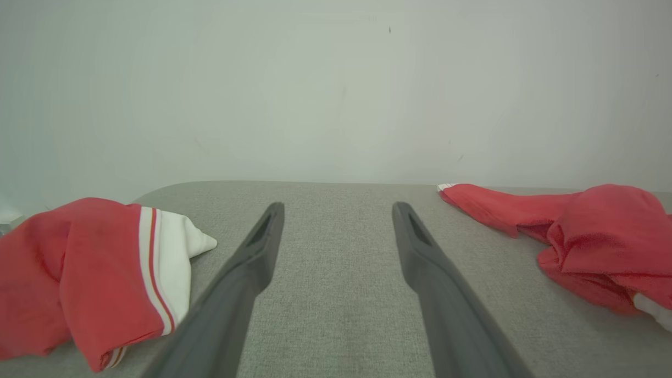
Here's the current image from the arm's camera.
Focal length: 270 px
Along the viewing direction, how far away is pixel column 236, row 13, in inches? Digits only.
19.9
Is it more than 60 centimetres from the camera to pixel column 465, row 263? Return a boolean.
false
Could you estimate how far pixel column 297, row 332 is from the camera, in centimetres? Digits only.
20.8
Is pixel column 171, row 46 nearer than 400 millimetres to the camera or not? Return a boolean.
false
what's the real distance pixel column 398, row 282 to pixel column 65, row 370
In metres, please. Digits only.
0.276
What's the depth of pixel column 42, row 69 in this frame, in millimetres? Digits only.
545
